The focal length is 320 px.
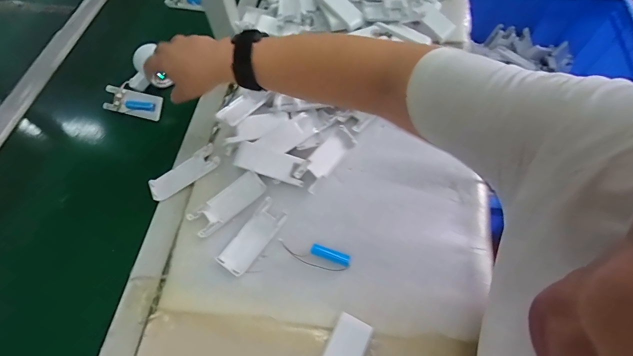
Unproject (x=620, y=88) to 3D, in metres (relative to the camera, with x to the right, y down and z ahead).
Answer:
(0.192, -0.056, 0.204)

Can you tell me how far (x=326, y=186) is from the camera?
17.84 inches

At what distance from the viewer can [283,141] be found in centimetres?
47.2

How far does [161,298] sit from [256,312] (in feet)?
0.387

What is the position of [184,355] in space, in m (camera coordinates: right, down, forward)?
(-0.150, 0.201, 0.367)

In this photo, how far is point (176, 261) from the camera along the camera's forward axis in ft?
1.341

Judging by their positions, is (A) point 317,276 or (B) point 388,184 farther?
(B) point 388,184

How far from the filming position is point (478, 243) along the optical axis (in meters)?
0.411

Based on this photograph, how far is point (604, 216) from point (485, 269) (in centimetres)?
22.5

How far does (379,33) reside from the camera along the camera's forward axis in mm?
550

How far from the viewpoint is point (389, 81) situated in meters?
0.325

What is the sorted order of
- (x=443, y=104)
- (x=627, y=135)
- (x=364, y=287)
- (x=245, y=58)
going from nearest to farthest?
(x=627, y=135) < (x=443, y=104) < (x=245, y=58) < (x=364, y=287)

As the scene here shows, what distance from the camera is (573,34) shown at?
0.716m

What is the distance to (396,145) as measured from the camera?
0.479 metres

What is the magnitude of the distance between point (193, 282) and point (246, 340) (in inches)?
3.69

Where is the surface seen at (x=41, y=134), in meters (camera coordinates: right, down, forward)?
(-0.464, -0.074, 0.545)

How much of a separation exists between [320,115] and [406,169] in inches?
6.05

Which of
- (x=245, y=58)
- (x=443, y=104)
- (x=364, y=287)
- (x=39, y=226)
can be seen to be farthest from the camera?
(x=39, y=226)

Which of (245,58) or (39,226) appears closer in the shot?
(245,58)

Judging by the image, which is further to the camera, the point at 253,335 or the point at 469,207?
the point at 469,207

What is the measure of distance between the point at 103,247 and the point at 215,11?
0.450 meters

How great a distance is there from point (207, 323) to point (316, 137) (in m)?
0.281

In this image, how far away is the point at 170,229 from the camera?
0.438 meters
